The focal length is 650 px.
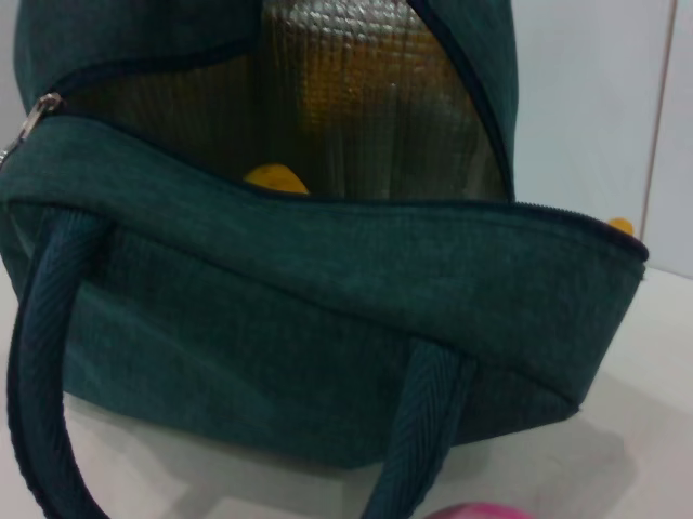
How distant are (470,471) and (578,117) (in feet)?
0.94

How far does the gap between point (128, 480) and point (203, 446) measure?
33 mm

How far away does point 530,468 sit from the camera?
0.27m

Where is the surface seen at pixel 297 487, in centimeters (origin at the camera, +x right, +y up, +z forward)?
(-2.2, -8.8, 25.7)

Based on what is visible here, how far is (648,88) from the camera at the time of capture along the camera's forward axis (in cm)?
41.4

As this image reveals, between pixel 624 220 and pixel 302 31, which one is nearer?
pixel 302 31

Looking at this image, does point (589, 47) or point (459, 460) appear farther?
point (589, 47)

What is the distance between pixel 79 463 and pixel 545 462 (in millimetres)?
191

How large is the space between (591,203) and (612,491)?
25.7 centimetres

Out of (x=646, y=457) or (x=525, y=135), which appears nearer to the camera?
(x=646, y=457)

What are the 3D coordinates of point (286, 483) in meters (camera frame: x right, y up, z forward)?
(-0.026, -0.087, 0.259)

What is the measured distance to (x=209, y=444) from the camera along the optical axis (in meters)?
0.28

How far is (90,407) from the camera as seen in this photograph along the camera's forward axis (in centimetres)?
30.7

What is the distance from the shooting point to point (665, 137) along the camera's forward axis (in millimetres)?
415

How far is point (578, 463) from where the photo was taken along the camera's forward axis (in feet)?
0.89

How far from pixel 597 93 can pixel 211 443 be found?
335 mm

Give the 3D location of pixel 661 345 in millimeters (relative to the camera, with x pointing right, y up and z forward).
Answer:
(169, -46, 363)

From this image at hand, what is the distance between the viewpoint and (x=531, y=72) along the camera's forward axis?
0.48 metres

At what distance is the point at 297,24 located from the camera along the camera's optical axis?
26.3 centimetres

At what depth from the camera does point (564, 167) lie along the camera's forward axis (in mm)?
477

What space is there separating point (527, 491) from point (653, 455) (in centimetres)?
6.2
